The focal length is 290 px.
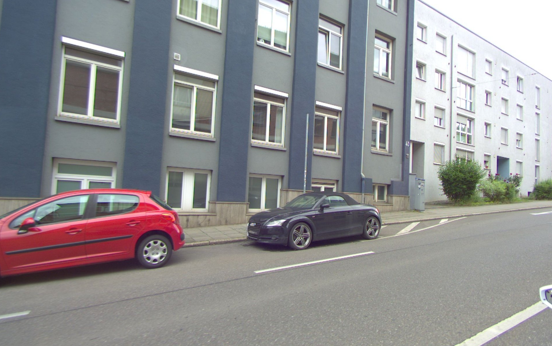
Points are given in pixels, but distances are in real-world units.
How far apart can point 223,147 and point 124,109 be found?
3248mm

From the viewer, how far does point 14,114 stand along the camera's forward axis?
292 inches

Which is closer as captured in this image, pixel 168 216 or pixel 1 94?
pixel 168 216

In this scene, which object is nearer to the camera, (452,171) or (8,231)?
(8,231)

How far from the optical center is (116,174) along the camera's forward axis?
341 inches

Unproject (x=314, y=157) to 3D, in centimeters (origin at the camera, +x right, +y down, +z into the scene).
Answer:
(167, -63, 1246)

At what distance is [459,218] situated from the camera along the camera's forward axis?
12344 millimetres

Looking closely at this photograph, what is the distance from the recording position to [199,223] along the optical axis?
31.8 ft

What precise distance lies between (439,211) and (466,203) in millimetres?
5476

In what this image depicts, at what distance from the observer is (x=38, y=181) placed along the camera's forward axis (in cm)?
765

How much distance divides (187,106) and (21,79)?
438 cm

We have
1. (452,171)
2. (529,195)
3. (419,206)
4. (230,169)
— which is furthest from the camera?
(529,195)

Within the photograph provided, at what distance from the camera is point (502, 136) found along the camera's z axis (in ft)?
89.7

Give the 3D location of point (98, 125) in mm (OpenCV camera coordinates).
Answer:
(-5234, -1349, 8416)

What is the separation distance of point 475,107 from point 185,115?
2520 cm

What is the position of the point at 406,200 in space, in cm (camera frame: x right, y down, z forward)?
(702, 140, 1532)

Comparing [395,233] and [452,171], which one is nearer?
[395,233]

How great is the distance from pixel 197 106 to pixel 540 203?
76.5 ft

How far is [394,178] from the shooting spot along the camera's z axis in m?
15.1

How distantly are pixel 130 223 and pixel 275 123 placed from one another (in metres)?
7.90

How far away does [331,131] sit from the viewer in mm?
15024

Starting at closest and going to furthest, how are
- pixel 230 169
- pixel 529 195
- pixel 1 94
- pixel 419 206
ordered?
pixel 1 94 < pixel 230 169 < pixel 419 206 < pixel 529 195

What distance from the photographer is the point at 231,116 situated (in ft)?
34.1
